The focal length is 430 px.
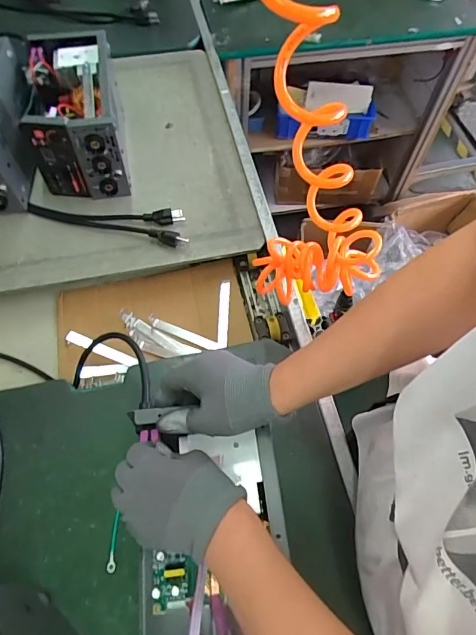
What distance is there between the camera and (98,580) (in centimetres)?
50.1

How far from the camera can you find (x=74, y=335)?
0.698 metres

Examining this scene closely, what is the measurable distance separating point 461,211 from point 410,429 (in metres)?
1.459

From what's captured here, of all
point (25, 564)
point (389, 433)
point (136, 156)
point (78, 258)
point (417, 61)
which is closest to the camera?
point (389, 433)

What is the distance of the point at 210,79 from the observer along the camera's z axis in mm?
951

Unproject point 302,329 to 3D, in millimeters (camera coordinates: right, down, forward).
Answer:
(99, 19, 666)

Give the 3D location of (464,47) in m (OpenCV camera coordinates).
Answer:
(0.596, -0.709, 1.135)

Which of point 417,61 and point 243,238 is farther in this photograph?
point 417,61

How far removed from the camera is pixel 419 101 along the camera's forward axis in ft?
4.540

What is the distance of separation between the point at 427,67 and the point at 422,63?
0.021 meters

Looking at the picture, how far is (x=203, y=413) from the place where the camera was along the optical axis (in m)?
0.402

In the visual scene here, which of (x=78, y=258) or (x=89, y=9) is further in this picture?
(x=89, y=9)

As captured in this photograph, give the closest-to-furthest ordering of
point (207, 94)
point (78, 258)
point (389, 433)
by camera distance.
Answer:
1. point (389, 433)
2. point (78, 258)
3. point (207, 94)

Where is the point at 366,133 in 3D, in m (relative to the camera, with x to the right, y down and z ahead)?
(0.413, -0.590, 1.389)

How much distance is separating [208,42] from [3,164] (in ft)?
1.904

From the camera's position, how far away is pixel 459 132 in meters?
1.839

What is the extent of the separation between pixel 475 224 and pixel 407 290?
7.0 centimetres

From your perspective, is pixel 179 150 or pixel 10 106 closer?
pixel 10 106

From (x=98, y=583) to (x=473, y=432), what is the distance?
0.450 meters

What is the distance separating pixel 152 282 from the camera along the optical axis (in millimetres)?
782

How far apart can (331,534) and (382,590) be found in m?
0.152

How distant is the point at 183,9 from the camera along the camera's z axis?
103.5cm

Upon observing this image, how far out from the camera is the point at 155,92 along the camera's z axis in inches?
35.73
